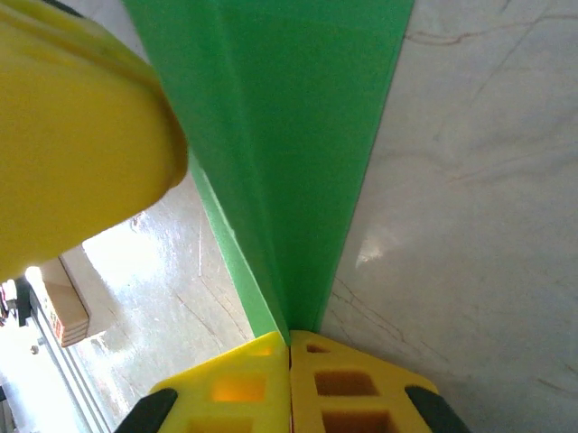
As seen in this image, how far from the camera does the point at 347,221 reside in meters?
0.075

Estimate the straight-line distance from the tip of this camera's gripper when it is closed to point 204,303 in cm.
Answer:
4.1

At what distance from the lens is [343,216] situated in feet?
0.246

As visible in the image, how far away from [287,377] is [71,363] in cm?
27.4

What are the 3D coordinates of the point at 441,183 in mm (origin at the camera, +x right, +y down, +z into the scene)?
(27, -6, 61)

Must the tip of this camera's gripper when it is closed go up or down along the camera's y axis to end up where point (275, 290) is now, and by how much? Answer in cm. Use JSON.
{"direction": "up", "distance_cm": 1.8}

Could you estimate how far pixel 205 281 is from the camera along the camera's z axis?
118mm

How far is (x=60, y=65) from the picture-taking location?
0.040m

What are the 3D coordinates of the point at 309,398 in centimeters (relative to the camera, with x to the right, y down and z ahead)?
(0.4, 3.1, 6.0)

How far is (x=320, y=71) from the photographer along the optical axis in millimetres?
68

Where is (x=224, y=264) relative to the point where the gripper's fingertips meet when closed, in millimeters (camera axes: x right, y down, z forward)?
(-20, -21, 16)

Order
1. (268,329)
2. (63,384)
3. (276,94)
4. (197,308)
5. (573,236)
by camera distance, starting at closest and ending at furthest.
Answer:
(573,236) → (276,94) → (268,329) → (197,308) → (63,384)

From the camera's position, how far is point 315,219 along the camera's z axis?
78 mm

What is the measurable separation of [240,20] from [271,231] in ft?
0.146

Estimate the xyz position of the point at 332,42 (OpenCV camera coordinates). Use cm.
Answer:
(0.9, -3.2, 6.5)

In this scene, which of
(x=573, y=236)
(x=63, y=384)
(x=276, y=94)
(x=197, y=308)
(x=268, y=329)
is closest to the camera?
(x=573, y=236)

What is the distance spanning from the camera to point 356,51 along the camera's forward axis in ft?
0.209

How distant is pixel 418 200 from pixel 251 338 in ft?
0.223

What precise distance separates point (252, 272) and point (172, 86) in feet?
0.142

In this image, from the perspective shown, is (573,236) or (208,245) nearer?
(573,236)

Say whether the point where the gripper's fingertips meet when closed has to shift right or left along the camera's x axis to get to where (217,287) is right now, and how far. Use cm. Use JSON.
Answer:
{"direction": "left", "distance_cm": 2.3}

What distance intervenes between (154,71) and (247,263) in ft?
0.145

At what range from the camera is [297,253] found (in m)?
0.082

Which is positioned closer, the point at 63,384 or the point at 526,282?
the point at 526,282

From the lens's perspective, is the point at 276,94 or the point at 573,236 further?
the point at 276,94

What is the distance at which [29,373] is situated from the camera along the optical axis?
42.2cm

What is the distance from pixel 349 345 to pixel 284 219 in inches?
1.30
